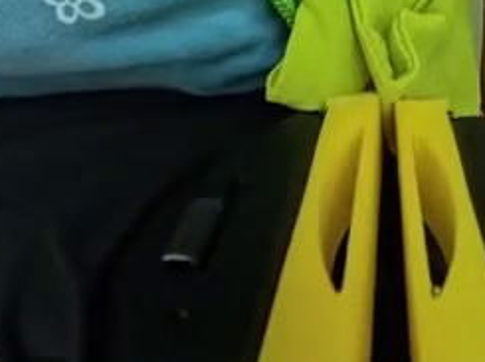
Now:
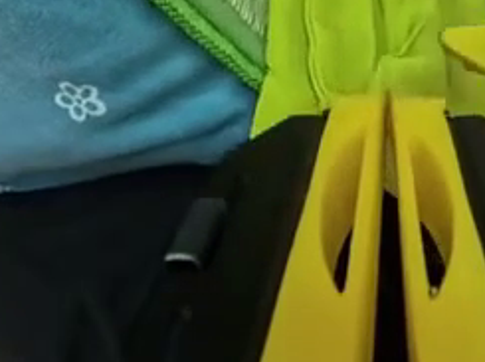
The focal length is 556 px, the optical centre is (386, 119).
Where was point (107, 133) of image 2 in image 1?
[98, 42]
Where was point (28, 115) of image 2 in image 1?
[2, 9]
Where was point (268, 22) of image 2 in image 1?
out of view
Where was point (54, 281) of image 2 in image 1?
out of view
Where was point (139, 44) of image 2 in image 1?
out of view
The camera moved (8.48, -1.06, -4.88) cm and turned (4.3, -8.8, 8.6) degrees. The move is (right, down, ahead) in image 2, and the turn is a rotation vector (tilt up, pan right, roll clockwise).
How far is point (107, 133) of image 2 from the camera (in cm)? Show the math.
In image 1: (98, 42)
Lens distortion: too large to triangulate
Depth by eye ~ 42.9 cm
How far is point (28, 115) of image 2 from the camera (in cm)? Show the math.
In image 1: (2, 9)
Lens distortion: too large to triangulate
Depth by eye ~ 40.6 cm
